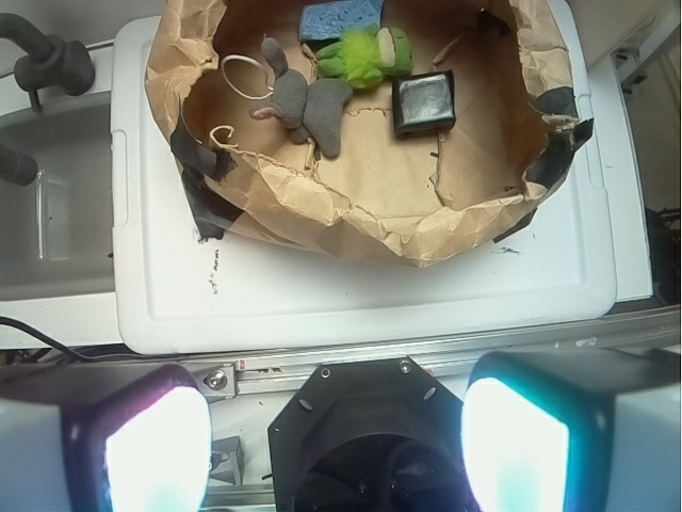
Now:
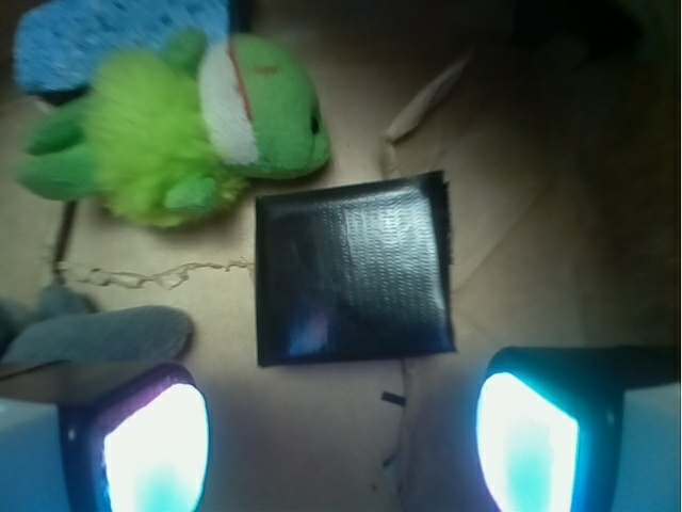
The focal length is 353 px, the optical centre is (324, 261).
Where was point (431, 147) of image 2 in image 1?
[447, 67]
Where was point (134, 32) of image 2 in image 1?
[349, 21]
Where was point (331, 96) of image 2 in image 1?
[412, 48]
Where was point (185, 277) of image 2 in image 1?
[358, 113]
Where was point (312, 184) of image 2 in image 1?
[407, 76]
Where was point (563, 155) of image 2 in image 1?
[495, 71]
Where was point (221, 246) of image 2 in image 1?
[370, 102]
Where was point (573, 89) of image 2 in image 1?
[498, 46]
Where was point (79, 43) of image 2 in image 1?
[329, 23]
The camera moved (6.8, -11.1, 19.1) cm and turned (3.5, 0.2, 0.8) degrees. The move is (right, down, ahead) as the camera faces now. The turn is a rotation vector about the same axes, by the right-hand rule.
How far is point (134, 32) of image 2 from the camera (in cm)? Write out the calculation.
Same point in image 1: (349, 21)
Lens distortion: too large to triangulate
Depth by eye: about 9.0 cm
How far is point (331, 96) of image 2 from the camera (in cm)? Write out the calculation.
Same point in image 1: (412, 48)
Lens distortion: too large to triangulate
Depth by eye: about 10.8 cm
